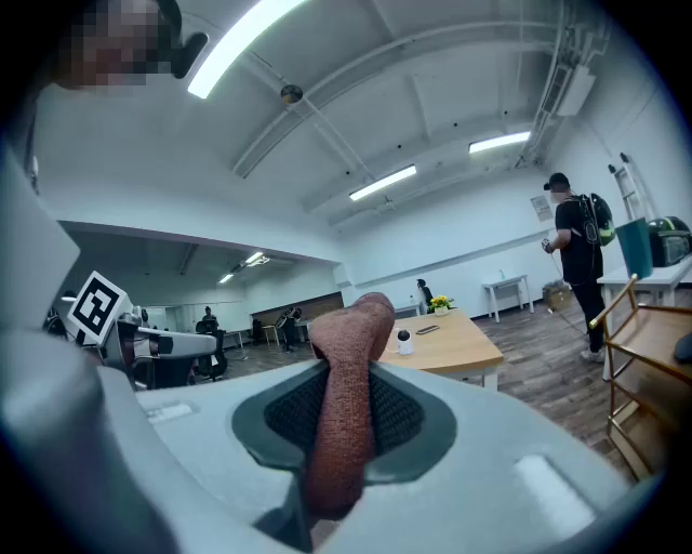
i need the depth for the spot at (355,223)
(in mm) Roughly 4305 millimeters.
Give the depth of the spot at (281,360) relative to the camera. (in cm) Maybe 342.9 centimeters.
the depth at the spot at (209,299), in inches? It's roughly 193.8 inches from the lens.
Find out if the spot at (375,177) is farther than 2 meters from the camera yes
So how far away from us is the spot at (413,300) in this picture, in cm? The spot at (413,300) sits about 290.6 centimeters away.
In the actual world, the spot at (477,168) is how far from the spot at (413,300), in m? My estimate is 3.086 meters.
